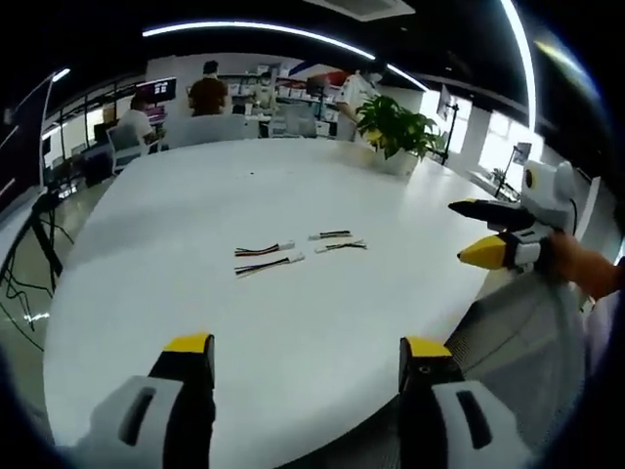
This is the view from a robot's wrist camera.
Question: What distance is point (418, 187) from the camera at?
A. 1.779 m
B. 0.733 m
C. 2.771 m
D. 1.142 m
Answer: B.

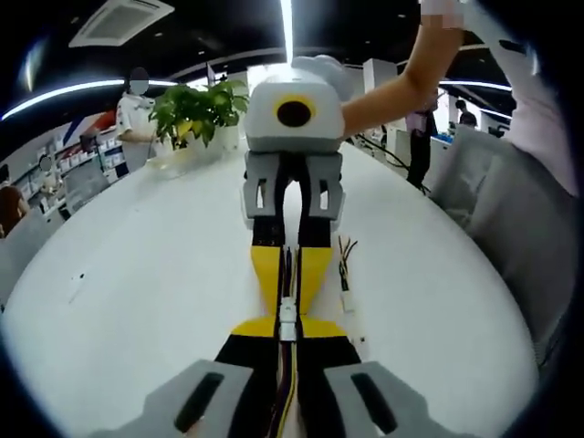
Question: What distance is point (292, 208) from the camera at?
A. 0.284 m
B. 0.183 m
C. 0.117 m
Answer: A.

